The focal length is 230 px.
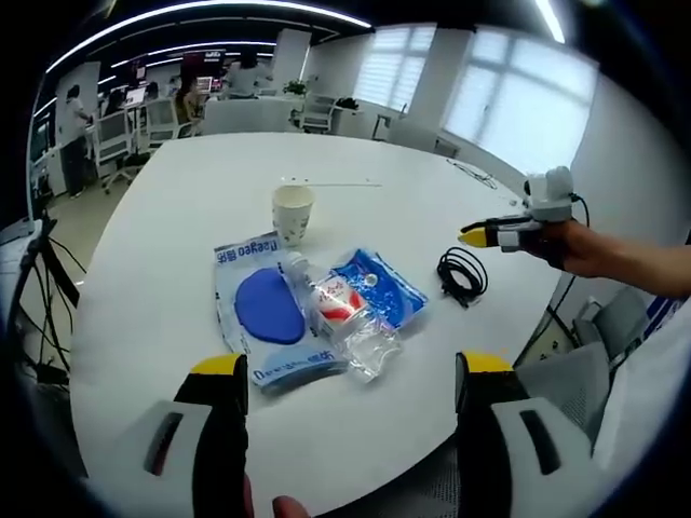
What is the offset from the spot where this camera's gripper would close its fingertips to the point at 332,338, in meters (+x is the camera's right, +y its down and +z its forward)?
(-0.019, 0.036, 0.108)

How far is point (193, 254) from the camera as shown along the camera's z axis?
0.951ft

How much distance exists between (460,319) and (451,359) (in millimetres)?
81

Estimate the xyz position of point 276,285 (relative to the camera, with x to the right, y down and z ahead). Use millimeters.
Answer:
(-97, 36, 282)

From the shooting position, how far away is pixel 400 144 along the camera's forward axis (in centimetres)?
166.3

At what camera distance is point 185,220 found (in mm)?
338

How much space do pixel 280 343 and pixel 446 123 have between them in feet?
10.404

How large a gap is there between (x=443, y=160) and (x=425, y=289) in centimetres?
135.9

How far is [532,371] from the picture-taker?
0.239 metres

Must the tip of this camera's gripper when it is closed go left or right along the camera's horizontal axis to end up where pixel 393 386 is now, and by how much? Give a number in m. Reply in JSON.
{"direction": "right", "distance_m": 0.050}

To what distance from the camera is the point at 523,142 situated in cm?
173.3

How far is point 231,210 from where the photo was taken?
392 mm

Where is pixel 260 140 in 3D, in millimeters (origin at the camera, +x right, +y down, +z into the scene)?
(-363, -462, 771)

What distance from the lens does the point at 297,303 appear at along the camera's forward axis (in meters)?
0.268

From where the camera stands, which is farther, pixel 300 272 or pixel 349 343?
pixel 300 272

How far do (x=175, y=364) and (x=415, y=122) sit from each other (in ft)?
11.669

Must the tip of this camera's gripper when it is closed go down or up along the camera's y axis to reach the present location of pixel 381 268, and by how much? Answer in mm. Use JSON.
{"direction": "up", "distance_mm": 35}

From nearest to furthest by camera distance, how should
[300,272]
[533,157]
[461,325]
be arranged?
[300,272] < [461,325] < [533,157]

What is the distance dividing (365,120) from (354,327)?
3613 millimetres

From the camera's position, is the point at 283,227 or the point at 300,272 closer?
the point at 300,272

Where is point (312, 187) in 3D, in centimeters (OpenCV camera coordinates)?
(-9.8, -17.3, 54.2)

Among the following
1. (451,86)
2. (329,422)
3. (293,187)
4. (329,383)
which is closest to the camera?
(329,422)

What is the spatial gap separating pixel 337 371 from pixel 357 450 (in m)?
0.093

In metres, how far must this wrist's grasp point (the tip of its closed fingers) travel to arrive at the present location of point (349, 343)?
0.110

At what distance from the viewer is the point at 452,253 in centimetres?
47.2

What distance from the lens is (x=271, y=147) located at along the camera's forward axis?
0.729 metres

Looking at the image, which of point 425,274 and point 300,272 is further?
point 425,274
